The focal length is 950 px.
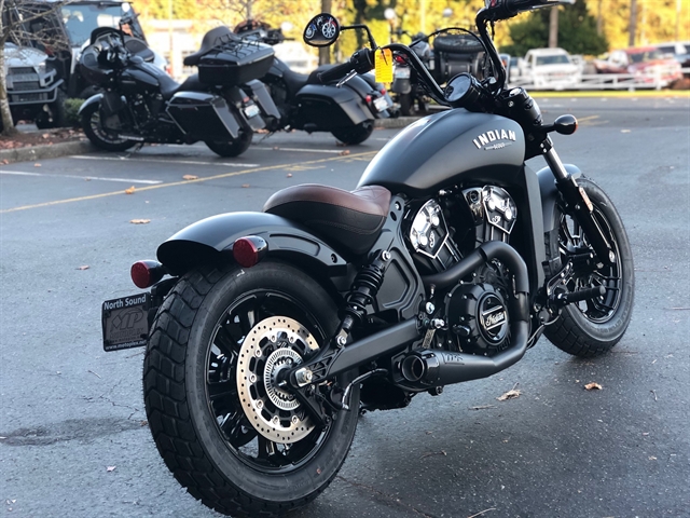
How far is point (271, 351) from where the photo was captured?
2.99 metres

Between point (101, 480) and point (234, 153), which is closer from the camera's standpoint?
point (101, 480)

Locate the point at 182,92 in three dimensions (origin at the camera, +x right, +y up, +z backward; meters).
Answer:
(-2.10, 2.16, -12.33)

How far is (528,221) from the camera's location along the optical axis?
394cm

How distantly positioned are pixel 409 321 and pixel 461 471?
583mm

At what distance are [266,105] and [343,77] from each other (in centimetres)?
864

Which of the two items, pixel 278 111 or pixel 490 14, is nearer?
pixel 490 14

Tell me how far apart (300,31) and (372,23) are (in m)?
3.11

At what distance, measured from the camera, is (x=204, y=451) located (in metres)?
2.77

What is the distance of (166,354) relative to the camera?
110 inches

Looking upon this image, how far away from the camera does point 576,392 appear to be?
416 cm

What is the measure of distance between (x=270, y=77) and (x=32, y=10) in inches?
205

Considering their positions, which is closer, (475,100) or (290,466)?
(290,466)

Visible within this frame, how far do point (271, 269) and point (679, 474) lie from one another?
5.25 feet

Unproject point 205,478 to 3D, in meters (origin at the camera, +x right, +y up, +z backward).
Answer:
(-0.41, -0.64, -2.78)

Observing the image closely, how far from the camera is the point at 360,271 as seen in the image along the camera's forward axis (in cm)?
325

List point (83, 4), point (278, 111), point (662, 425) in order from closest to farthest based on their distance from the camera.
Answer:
point (662, 425), point (278, 111), point (83, 4)

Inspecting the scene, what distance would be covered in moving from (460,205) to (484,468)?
100cm

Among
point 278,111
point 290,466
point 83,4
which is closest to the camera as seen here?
point 290,466

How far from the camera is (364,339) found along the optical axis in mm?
3150

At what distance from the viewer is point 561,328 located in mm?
4348

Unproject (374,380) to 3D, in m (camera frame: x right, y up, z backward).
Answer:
(0.10, -0.42, -3.32)

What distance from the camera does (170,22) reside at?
40.4 metres
